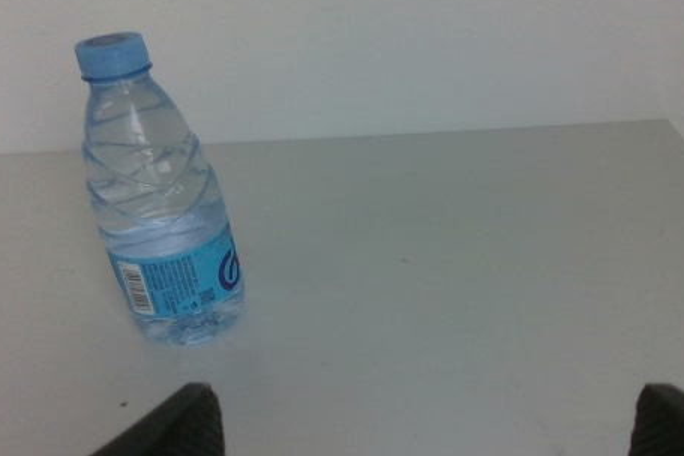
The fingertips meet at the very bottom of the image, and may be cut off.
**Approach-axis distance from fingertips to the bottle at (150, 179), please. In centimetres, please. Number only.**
22.4

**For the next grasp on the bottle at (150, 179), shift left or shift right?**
left

